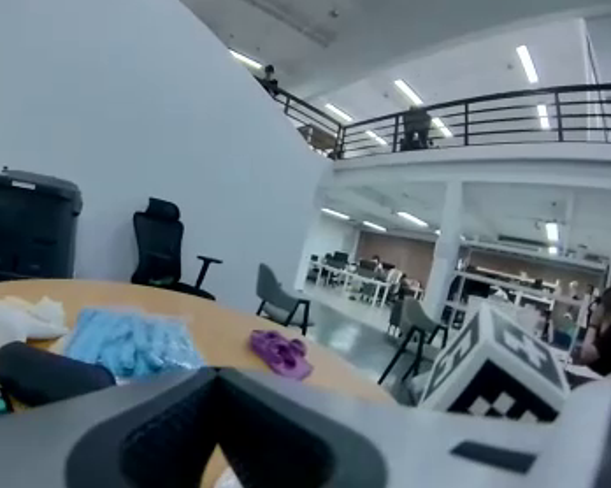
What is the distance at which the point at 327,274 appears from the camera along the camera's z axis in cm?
607.7

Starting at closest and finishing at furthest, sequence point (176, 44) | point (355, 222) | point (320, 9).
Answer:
1. point (176, 44)
2. point (320, 9)
3. point (355, 222)

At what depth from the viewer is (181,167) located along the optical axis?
2.076 metres

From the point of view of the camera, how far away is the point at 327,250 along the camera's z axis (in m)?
6.103

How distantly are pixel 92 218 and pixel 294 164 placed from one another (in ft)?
7.245

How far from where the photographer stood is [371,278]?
605.9cm

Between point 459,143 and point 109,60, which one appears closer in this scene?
point 109,60

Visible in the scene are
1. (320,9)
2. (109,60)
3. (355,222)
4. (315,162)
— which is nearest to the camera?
(109,60)

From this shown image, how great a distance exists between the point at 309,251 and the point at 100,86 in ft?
16.103

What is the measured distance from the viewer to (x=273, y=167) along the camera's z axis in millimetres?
2817

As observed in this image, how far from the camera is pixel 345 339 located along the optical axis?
11.212 ft

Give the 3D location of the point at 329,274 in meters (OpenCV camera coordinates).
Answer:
(0.535, 0.681, 6.062)

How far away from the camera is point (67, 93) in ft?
4.174

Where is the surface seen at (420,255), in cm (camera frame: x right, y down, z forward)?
(257.2, 25.3, 606.5)

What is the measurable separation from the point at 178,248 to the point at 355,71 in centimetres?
454.1

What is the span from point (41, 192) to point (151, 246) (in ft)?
3.138

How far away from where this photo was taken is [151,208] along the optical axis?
6.116ft

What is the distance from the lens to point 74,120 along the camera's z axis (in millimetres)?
1356

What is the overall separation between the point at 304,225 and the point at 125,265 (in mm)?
2120

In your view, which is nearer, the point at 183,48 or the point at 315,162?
the point at 183,48

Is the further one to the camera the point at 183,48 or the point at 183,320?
the point at 183,48

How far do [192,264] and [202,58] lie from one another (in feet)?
6.465

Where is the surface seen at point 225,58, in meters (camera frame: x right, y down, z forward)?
(-0.673, -1.830, 2.190)
